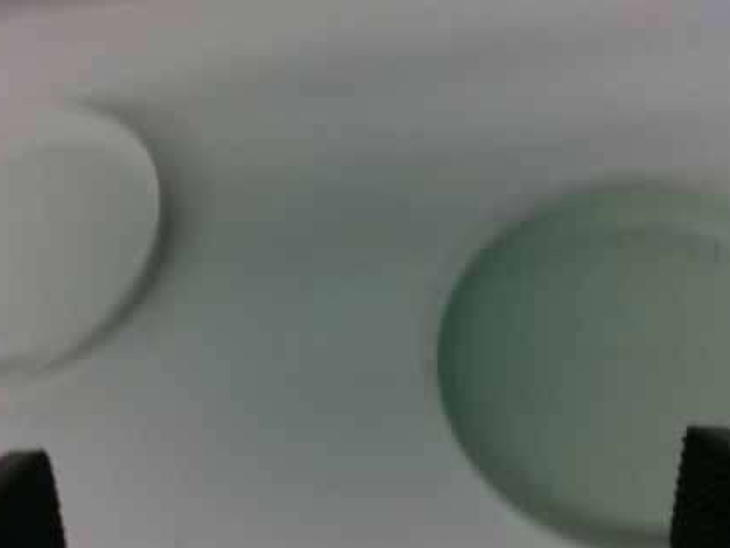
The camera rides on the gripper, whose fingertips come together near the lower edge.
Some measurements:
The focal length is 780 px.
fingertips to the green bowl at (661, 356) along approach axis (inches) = 9.6
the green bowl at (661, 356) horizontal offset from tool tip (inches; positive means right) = 5.7
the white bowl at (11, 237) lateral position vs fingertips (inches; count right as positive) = -8.1
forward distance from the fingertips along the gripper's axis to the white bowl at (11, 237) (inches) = 14.0
